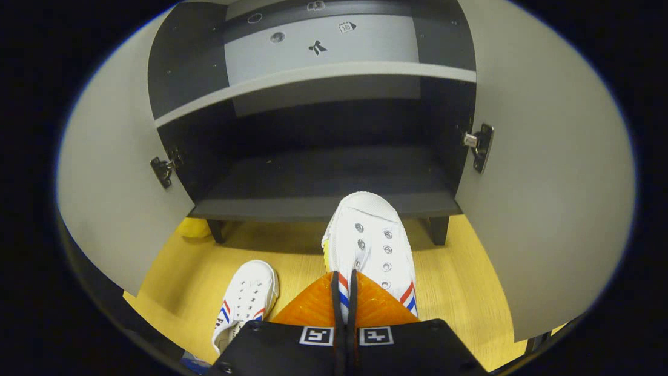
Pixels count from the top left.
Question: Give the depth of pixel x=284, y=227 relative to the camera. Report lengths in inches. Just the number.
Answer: 15.2

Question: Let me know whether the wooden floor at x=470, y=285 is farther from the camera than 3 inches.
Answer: yes

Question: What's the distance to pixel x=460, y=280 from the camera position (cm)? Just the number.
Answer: 23.0

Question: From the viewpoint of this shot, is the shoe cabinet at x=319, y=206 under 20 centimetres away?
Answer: no

